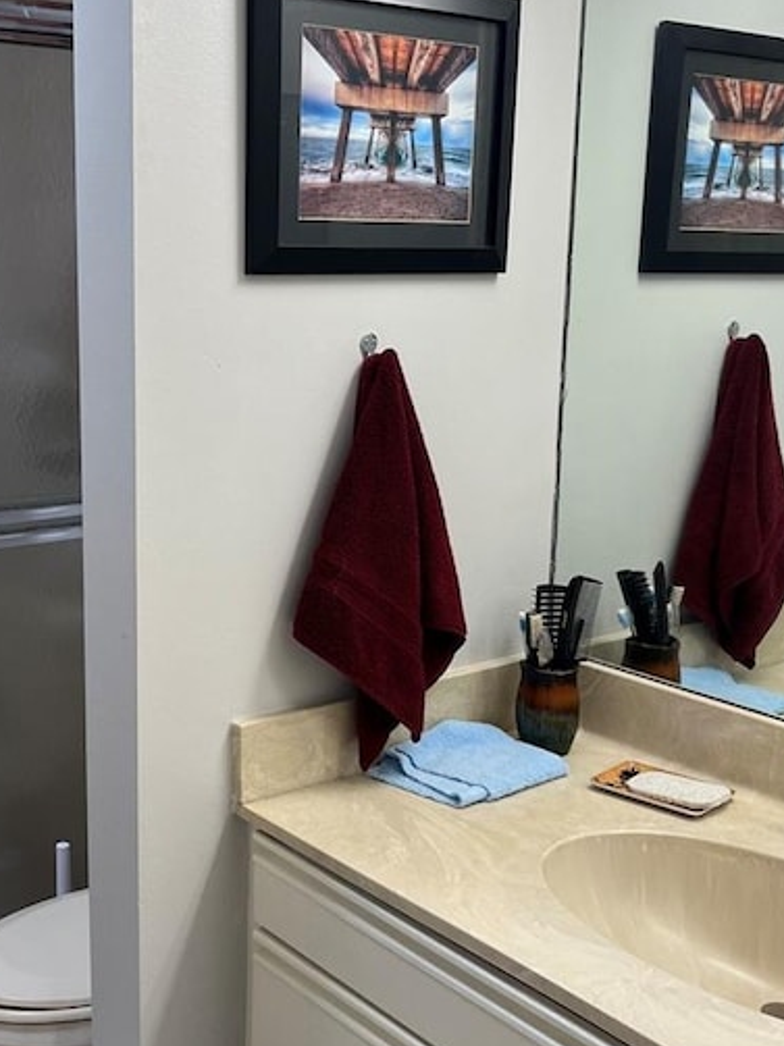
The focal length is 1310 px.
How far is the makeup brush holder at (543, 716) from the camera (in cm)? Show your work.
Opposite edges: (548, 667), (548, 752)
Actual span ≈ 11.8 cm
Span in pixels = 752 - 667 = 85 px
Depth = focal length · actual span / span in pixels = 1310 · 11.8 / 85 = 181.9 cm
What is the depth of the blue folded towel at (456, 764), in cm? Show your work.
Opposite edges: (368, 772), (567, 767)
Actual span ≈ 26.4 cm
Span in pixels = √((567 - 368)² + (772 - 767)²) = 199 px
Depth = focal length · actual span / span in pixels = 1310 · 26.4 / 199 = 173.8 cm
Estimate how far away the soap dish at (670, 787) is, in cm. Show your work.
Opposite edges: (597, 773), (727, 806)
Actual span ≈ 17.3 cm
Span in pixels = √((727 - 597)² + (806 - 773)²) = 134 px
Depth = focal length · actual span / span in pixels = 1310 · 17.3 / 134 = 169.1 cm
